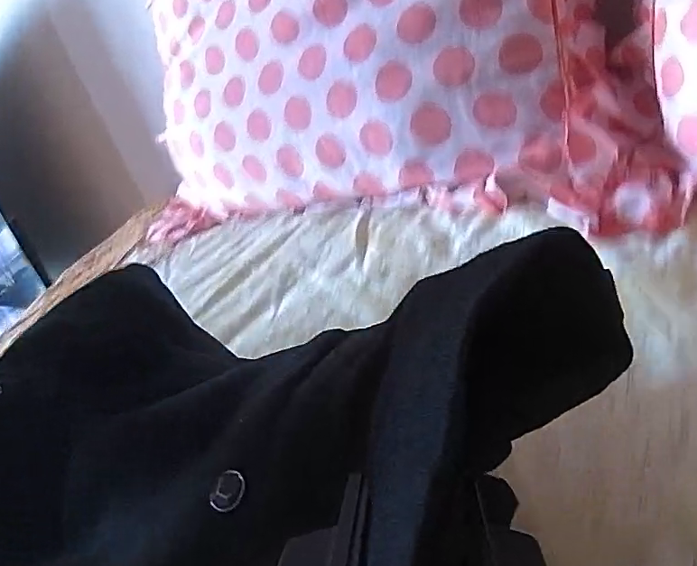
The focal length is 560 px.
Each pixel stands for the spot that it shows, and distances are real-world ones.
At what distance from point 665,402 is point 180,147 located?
0.48 meters

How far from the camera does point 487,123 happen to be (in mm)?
341

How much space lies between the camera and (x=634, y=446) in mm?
170

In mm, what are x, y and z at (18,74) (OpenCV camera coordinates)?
(-611, -395, 845)

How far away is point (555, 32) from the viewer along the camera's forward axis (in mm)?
315

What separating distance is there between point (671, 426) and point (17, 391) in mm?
280

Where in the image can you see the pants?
[143, 483]

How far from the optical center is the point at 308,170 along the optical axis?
17.19 inches

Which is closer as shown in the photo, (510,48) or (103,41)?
(510,48)

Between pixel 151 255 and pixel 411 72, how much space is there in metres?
0.34

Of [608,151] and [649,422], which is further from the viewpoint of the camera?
[608,151]

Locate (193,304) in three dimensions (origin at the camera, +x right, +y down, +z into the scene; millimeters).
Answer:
(-115, 14, 403)

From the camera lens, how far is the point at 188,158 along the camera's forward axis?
52.3 centimetres

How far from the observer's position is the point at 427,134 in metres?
0.36

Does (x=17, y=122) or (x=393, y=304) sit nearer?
(x=393, y=304)

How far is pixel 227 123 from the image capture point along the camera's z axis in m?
0.47

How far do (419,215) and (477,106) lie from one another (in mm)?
83

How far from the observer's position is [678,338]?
20.1 cm
